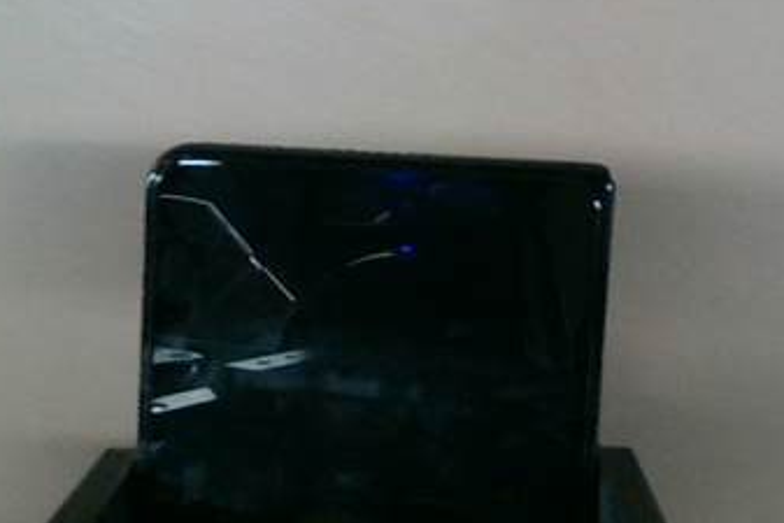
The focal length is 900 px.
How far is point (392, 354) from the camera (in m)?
0.132
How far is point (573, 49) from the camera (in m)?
0.185
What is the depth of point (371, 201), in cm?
13.3
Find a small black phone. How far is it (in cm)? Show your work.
Position in the image: (373, 328)
Endpoints: (140, 415), (595, 430)
Size in pixels = sqrt((595 - 140)^2 + (430 - 415)^2) = 455 px
True size: about 6.8 cm
Distance from the camera = focal length * true size / size in pixels = 900 * 6.8 / 455 = 13.5 cm
